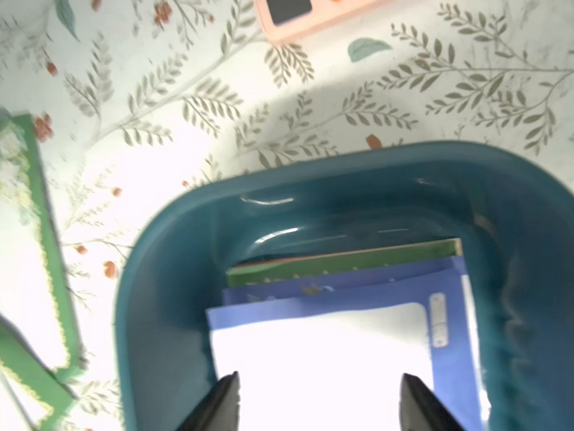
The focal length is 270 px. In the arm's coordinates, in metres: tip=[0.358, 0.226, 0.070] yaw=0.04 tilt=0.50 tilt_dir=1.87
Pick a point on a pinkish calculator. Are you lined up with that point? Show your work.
Pinkish calculator: at (290, 19)
Spot straight below the gripper: (336, 345)
Offset right in the image ≈ -0.024 m
Offset up in the image ≈ 0.157 m
Image right, in the arm's axes = (cos(yaw), sin(yaw)) = (cos(0.04), sin(0.04)) = (0.999, 0.040)
Image up, in the arm's axes = (-sin(yaw), cos(yaw)) = (-0.040, 0.999)
Move = offset right × image right + offset up × image up = -0.024 × (0.999, 0.040) + 0.157 × (-0.040, 0.999) = (-0.030, 0.156) m
Target = tip + move = (0.358, 0.226) + (-0.030, 0.156) = (0.328, 0.382) m
Distance to move = √((-0.030)² + 0.156²) = 0.159 m
Lined up (within 0.02 m)? 0.159 ≥ 0.02, so no
